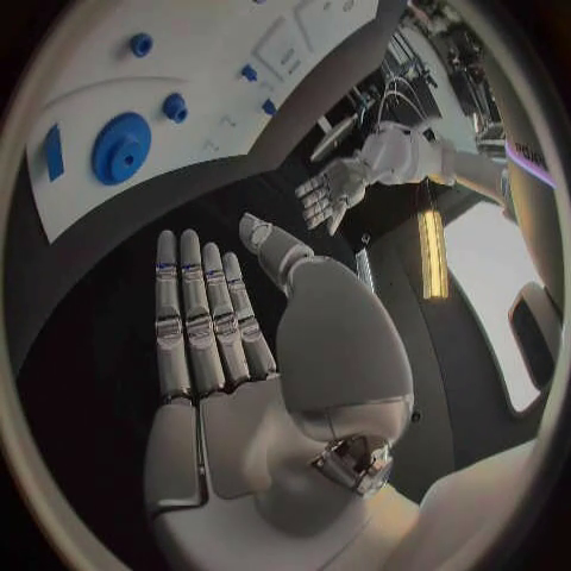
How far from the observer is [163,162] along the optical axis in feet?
0.484

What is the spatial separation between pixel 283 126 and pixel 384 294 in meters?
2.364

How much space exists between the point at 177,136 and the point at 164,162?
0.033m

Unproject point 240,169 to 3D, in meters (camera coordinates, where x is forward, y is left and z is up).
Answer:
(0.402, 0.112, 0.262)

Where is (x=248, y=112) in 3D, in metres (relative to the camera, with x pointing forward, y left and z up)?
(0.207, 0.055, 0.233)

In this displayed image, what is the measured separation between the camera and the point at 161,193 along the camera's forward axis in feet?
0.651

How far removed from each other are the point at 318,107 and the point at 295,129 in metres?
0.101

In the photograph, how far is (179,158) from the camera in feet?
0.550

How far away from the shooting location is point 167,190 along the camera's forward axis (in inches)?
8.19

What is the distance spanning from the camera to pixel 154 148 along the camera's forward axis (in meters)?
0.119

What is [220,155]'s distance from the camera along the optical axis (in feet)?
0.825

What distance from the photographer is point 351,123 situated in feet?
3.664

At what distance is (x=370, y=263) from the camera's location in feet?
8.341

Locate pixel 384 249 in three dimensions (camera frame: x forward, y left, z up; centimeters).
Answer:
(241.4, -179.6, 50.1)

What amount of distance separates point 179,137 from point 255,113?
0.154 m

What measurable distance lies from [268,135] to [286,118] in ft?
0.203

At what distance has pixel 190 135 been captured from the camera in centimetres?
15.4

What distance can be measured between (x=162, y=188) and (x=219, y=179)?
17.5cm

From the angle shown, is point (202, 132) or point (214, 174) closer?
point (202, 132)

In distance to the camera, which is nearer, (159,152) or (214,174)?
(159,152)
